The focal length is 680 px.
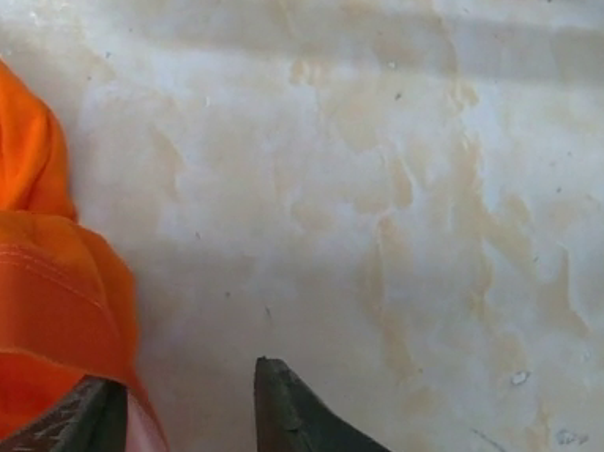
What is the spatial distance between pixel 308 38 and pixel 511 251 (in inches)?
3.51

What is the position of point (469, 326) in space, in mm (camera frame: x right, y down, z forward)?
(50, 31, 212)

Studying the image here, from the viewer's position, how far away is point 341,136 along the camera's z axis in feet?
0.68

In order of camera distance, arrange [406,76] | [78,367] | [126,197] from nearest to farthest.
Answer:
[78,367]
[126,197]
[406,76]

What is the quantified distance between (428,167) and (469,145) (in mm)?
15

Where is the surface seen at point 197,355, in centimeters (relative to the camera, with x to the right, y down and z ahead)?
(-3.0, 3.7, 18.9)

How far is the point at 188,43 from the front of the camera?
0.20 m

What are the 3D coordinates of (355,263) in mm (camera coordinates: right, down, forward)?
(15, 11, 204)

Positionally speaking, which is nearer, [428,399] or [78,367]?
[78,367]

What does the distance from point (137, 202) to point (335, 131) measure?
0.06 m

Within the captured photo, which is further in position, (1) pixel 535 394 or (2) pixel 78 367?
(1) pixel 535 394

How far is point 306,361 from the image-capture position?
0.20m

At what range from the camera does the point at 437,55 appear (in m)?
0.22

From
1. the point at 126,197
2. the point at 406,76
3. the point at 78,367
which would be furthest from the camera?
the point at 406,76

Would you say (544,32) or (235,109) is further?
(544,32)

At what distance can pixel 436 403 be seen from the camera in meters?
0.21

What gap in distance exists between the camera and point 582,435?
21.9 cm

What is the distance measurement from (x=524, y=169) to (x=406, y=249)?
0.05 m

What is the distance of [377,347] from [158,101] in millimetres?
95

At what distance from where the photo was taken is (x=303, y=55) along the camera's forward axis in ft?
0.68

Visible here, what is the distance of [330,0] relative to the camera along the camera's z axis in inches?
8.26

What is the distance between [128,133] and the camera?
19.0 cm

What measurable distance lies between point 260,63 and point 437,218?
2.75 inches
